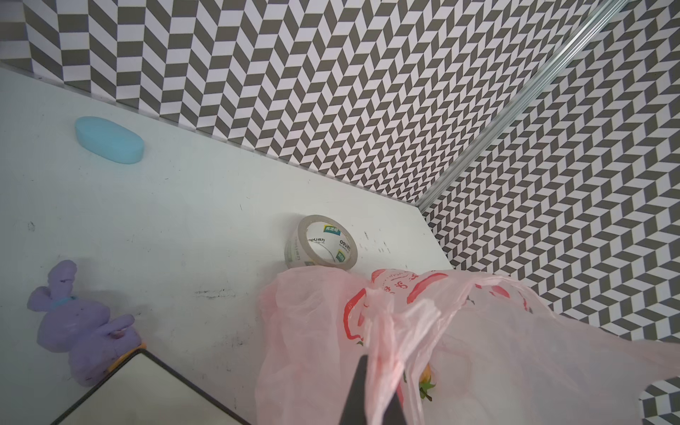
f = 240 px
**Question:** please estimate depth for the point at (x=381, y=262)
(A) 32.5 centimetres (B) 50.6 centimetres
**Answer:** B

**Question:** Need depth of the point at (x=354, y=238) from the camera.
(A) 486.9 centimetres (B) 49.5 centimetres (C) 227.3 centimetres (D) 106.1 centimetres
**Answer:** B

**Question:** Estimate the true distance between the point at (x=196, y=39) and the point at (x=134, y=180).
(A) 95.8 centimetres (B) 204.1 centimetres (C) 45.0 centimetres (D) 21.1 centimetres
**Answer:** D

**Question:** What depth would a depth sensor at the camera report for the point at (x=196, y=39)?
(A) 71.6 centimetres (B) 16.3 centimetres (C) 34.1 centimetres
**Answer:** C

